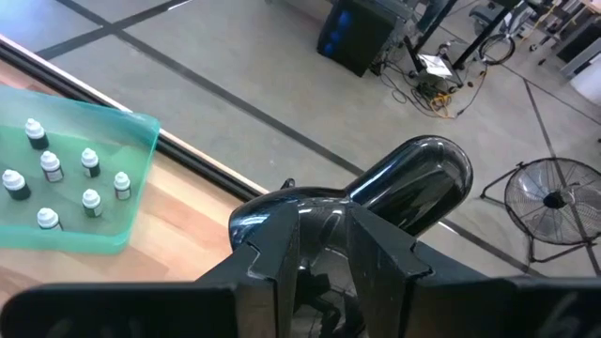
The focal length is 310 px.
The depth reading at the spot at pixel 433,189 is 0.2 metres.
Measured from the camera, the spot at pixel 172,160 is 0.5 metres away.
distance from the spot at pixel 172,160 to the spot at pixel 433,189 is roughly 0.4 metres
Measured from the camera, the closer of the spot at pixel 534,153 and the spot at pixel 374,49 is the spot at pixel 374,49.
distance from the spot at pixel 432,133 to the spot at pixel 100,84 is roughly 2.3 metres
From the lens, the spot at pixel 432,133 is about 2.5 metres away.
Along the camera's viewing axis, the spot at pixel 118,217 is 0.4 metres out.
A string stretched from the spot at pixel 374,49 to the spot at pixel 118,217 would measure 2.4 metres.
